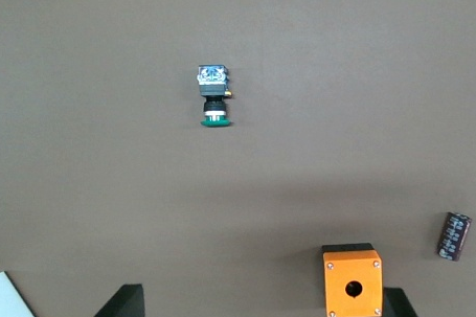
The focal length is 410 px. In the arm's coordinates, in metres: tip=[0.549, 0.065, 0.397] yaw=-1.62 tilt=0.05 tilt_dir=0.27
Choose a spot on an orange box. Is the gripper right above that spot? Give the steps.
Orange box: pixel (352, 266)
Where the gripper would land: (287, 174)
Error right in the picture ≈ 0.081 m
Error up in the picture ≈ -0.112 m
Picture right, in the arm's axes = (cos(yaw), sin(yaw)) = (cos(-1.62), sin(-1.62)) = (-0.049, -0.999)
Picture up, in the arm's axes = (-sin(yaw), cos(yaw)) = (0.999, -0.049)
Move = error right × picture right + error up × picture up = 0.081 × (-0.049, -0.999) + (-0.112) × (0.999, -0.049) = (-0.116, -0.075) m
Target = tip + move = (0.549, 0.065) + (-0.116, -0.075) = (0.433, -0.010) m
Distance to move = √((-0.116)² + (-0.075)²) = 0.138 m
Lined up (within 0.02 m)? 0.138 ≥ 0.02, so no
